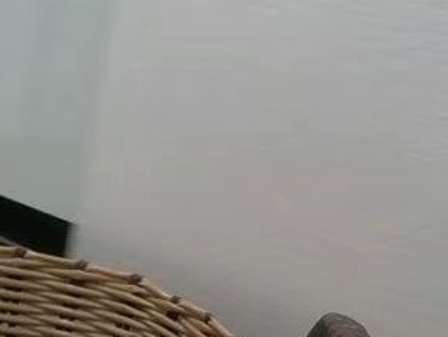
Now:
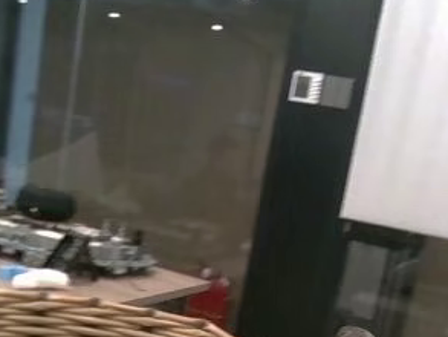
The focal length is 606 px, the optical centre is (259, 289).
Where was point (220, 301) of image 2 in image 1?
hidden
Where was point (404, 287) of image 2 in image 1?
hidden
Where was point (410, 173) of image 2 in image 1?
hidden
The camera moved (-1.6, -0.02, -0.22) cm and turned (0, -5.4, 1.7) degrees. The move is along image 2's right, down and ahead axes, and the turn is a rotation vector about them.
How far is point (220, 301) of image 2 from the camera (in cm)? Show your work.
In image 1: hidden, so can't triangulate
Depth by eye ≈ 200.8 cm
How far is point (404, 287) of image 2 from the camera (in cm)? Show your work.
In image 1: hidden, so can't triangulate
Depth by eye ≈ 177.8 cm
